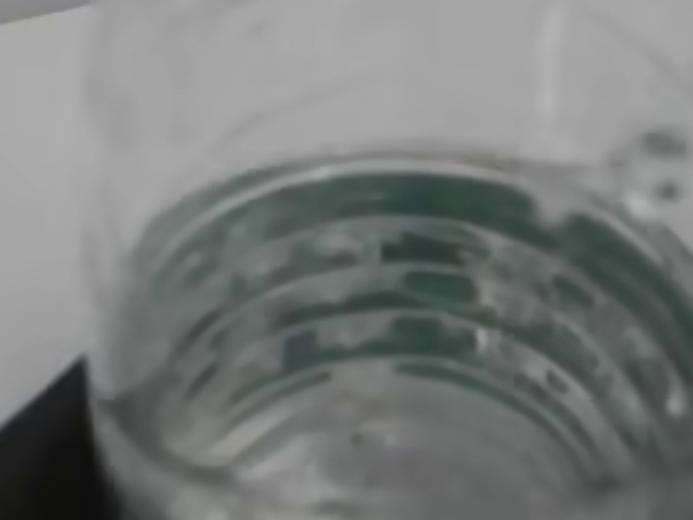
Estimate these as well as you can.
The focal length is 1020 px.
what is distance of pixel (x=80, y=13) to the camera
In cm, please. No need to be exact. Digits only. 34
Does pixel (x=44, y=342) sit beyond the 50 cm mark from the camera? Nope.
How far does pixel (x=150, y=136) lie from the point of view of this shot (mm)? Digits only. 285
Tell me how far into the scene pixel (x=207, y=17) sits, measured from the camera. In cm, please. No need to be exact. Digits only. 34
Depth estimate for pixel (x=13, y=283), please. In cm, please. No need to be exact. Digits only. 23
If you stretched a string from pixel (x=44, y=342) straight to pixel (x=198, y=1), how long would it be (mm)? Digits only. 173
